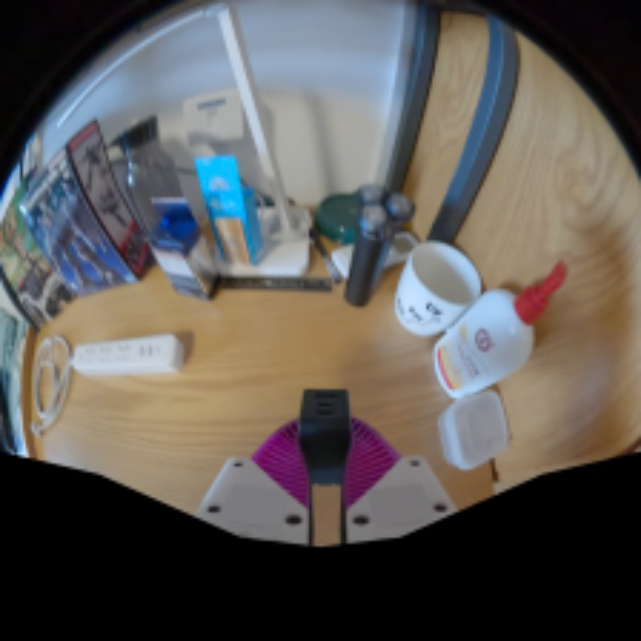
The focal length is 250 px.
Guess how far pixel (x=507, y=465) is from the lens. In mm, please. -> I'd estimate 199 millimetres.
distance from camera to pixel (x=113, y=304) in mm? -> Looks like 319 millimetres.
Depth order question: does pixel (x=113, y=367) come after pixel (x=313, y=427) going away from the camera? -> yes
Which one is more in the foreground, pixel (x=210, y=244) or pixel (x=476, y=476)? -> Pixel (x=476, y=476).
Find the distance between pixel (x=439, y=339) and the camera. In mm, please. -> Estimated at 317 millimetres.
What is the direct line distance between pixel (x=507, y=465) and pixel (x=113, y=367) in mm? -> They're about 533 millimetres apart.
